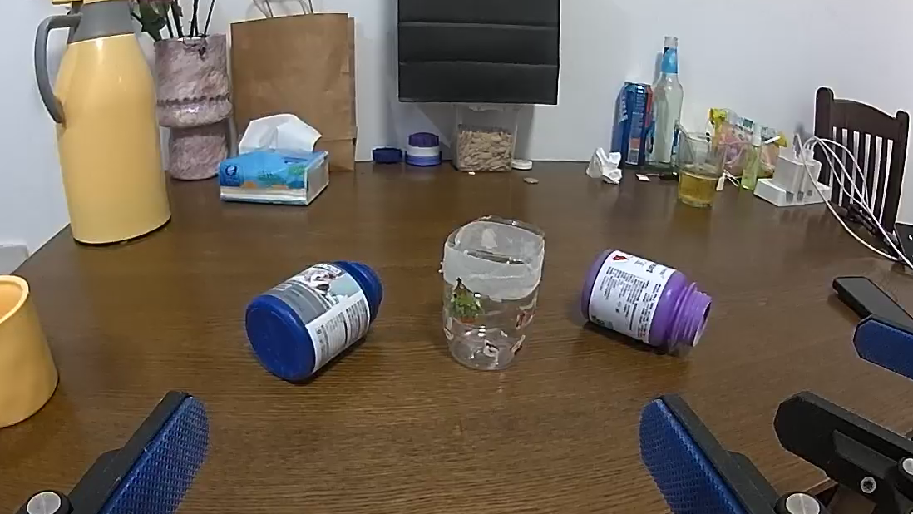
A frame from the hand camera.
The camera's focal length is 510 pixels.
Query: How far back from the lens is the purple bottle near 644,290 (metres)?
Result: Around 0.360 metres.
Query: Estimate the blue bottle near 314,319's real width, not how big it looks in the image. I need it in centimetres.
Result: 6.2 centimetres wide.
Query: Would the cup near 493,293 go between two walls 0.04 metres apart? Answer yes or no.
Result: No.
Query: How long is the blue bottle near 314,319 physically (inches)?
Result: I make the blue bottle near 314,319 about 4.2 inches.
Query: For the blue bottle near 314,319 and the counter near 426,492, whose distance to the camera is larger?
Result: The blue bottle, it's more distant.
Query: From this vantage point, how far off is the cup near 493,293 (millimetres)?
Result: Roughly 325 millimetres from the viewpoint.
